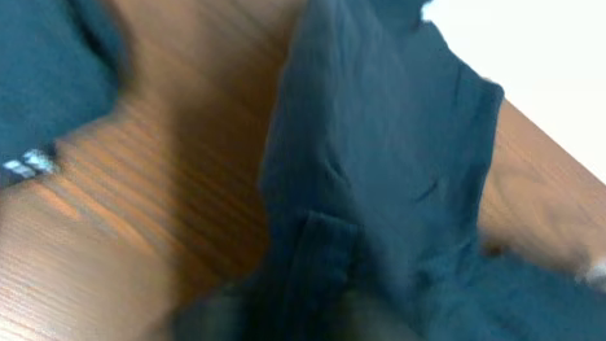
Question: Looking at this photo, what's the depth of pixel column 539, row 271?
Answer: 48.1 centimeters

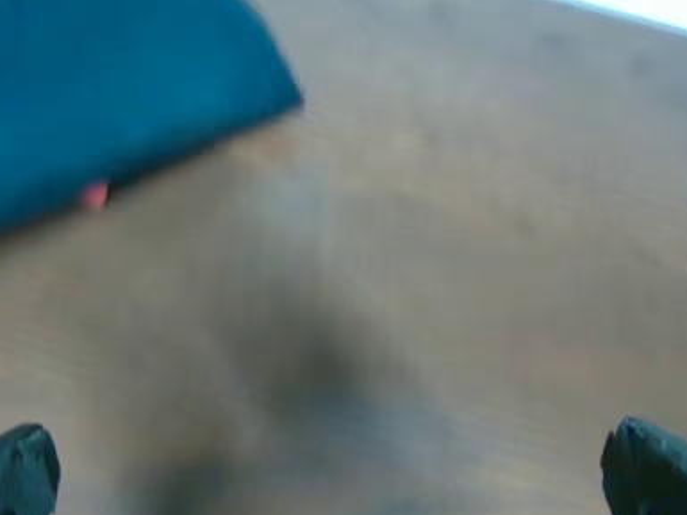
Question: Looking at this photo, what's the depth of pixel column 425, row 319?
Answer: 34.1 centimeters

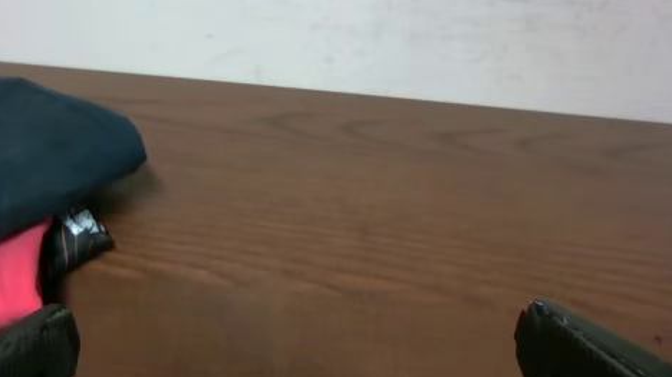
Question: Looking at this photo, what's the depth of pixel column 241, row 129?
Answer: 49.6 centimeters

